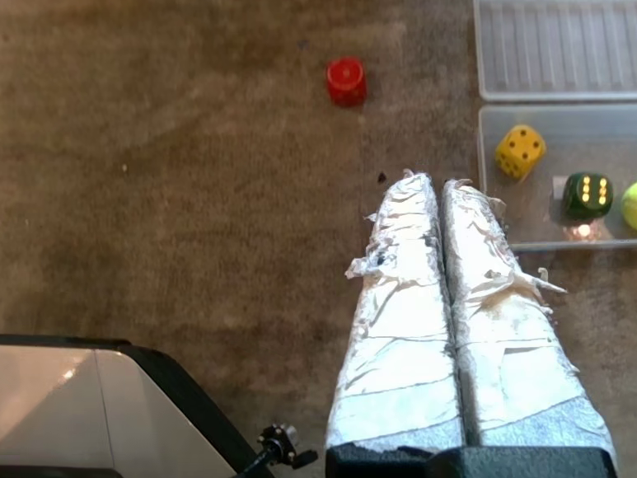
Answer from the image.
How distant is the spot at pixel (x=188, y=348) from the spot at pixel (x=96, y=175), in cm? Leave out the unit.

27.6

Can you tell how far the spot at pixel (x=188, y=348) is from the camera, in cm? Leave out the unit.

71.3

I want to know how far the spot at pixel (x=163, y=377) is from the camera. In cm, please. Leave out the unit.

45.8

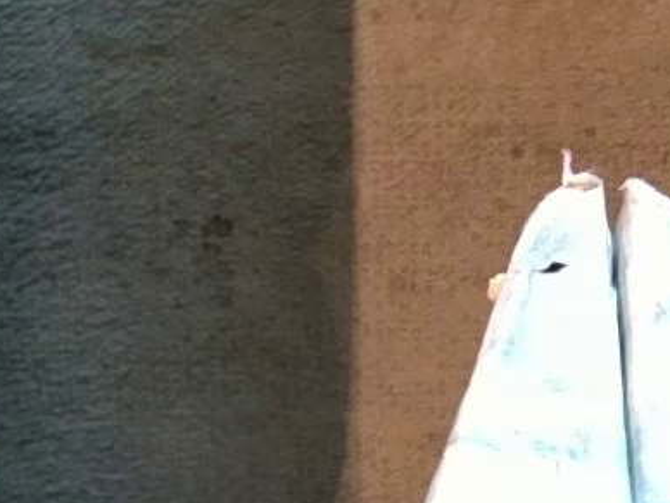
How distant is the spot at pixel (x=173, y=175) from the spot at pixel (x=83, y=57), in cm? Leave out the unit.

7.5

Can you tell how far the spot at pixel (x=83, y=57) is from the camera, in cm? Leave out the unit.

59.9

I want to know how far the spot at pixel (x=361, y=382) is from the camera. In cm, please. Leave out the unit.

59.2

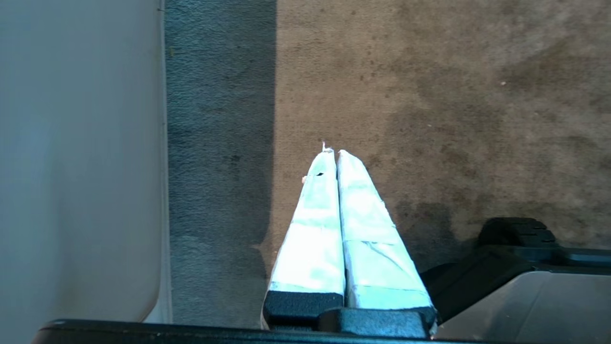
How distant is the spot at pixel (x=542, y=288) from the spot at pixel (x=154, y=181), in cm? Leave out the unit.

46.5

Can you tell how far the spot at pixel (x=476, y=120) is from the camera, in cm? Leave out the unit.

55.5

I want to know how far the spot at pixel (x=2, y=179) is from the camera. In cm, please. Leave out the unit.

18.3

